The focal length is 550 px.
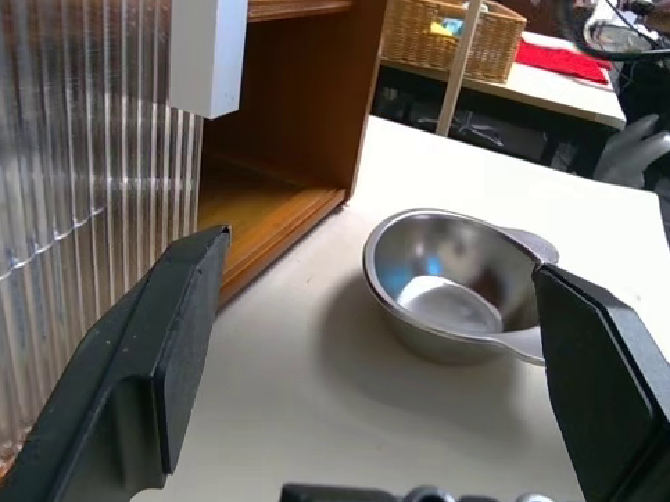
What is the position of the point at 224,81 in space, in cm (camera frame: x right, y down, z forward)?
(-4.3, -6.5, 20.8)

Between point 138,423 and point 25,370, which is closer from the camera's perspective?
point 138,423

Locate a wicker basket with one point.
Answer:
[454, 25]

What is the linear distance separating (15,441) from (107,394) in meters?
0.172

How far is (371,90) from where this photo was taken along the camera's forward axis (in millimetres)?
417

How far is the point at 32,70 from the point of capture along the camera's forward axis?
0.156m

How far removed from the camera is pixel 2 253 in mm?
171

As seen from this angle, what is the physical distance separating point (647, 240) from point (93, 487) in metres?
0.580

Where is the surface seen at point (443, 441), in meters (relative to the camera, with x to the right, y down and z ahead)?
(0.054, 0.096, 0.278)

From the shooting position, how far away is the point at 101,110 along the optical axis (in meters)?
0.186

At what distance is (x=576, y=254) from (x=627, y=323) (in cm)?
43.2

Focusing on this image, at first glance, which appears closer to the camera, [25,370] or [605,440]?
[605,440]

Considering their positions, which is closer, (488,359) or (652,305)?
(488,359)

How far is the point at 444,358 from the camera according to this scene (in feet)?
1.042

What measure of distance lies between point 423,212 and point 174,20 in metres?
0.232

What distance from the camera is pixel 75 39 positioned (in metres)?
0.165

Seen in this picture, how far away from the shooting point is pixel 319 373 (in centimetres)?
30.7

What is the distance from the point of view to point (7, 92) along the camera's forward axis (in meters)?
0.152
